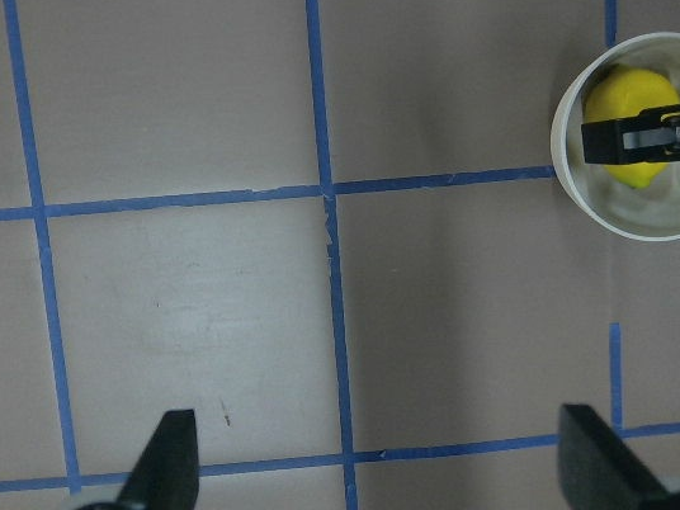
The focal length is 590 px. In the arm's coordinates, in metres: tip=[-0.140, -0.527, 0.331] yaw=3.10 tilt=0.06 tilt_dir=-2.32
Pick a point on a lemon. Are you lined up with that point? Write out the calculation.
Lemon: at (631, 90)
Going straight down, the gripper lands at: (331, 248)
Error right in the picture ≈ 0.223 m
Error up in the picture ≈ 0.120 m
Picture right, in the arm's axes = (cos(yaw), sin(yaw)) = (cos(3.10), sin(3.10)) = (-0.999, 0.042)
Picture up, in the arm's axes = (-sin(yaw), cos(yaw)) = (-0.042, -0.999)
Move = error right × picture right + error up × picture up = 0.223 × (-0.999, 0.042) + 0.120 × (-0.042, -0.999) = (-0.228, -0.111) m
Target = tip + move = (-0.140, -0.527) + (-0.228, -0.111) = (-0.368, -0.638) m
Distance to move = √((-0.228)² + (-0.111)²) = 0.254 m
Lined up (within 0.02 m)? 0.254 ≥ 0.02, so no
